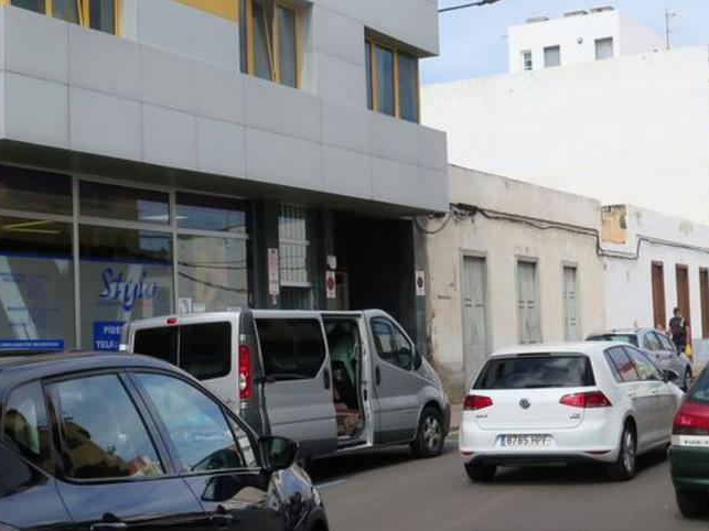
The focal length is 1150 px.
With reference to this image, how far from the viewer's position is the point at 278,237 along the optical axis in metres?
20.1

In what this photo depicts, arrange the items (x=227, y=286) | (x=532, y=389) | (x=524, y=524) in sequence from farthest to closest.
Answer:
(x=227, y=286) > (x=532, y=389) > (x=524, y=524)

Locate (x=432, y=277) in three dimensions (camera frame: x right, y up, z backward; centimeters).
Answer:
(168, -25, -2466)

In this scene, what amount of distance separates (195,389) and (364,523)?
502cm

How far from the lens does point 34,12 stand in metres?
14.5

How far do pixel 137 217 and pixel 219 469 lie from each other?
12.8m

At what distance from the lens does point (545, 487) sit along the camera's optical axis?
38.6ft

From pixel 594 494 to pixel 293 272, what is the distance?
34.0ft

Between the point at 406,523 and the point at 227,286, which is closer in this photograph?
the point at 406,523

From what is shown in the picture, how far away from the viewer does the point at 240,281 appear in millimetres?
19434

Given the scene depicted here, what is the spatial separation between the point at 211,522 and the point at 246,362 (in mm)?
7646

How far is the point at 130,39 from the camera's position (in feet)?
52.6

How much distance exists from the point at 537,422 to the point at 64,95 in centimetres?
724

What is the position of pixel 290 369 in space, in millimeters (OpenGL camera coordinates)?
(-709, -1163, -12911)

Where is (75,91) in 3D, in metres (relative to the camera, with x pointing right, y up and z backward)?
(-3.51, 2.19, -14.84)

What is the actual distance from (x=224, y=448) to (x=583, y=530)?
15.8ft

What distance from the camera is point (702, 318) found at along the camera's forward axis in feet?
140

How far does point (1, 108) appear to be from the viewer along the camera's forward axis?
13748mm

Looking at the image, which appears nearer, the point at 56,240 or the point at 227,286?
the point at 56,240

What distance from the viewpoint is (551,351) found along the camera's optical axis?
484 inches

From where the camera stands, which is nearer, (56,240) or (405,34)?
(56,240)

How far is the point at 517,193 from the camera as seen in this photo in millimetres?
28896

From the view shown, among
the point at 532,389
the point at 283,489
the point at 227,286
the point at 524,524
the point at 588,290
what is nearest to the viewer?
the point at 283,489
